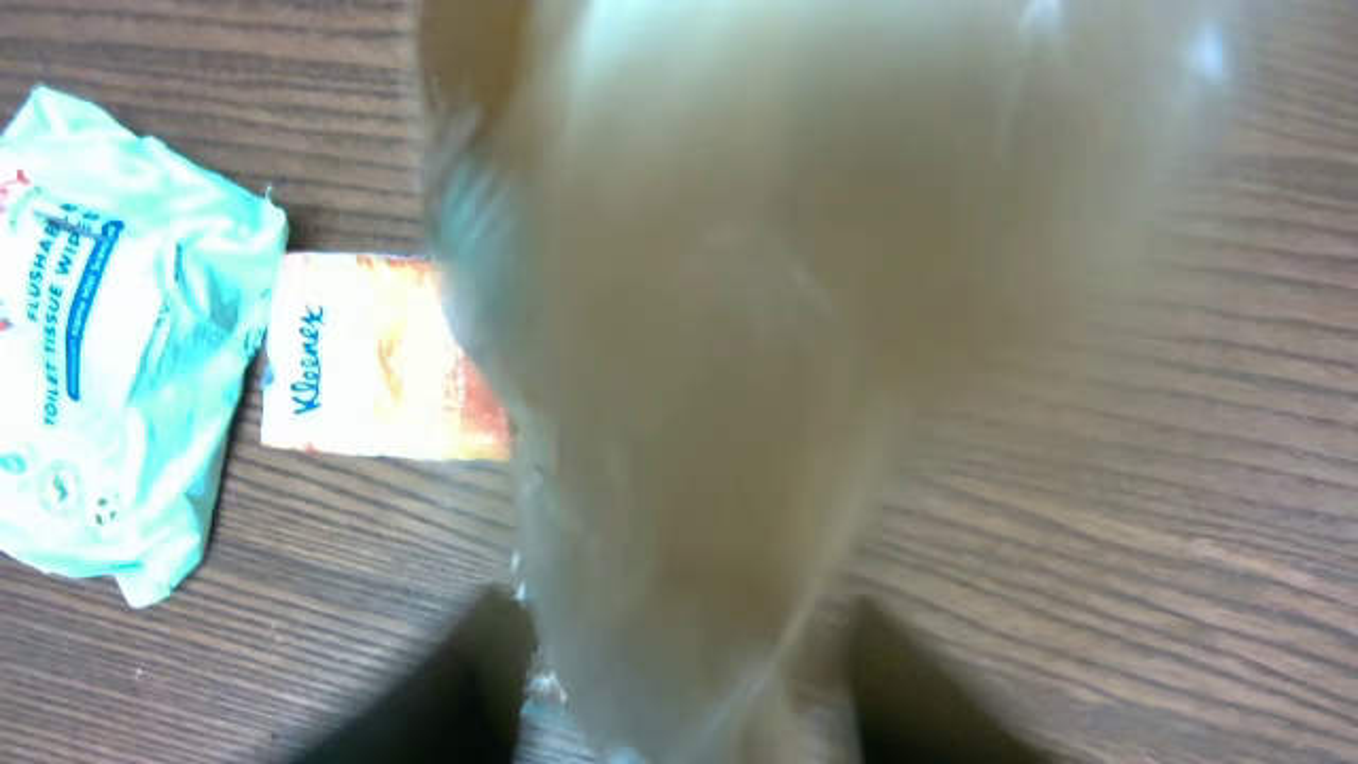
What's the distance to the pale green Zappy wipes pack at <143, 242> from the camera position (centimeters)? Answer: 16.9 centimeters
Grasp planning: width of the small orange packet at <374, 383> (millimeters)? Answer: 52 millimeters
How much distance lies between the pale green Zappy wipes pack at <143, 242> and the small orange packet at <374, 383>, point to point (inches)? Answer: 2.6 inches
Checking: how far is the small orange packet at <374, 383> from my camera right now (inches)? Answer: 6.9 inches
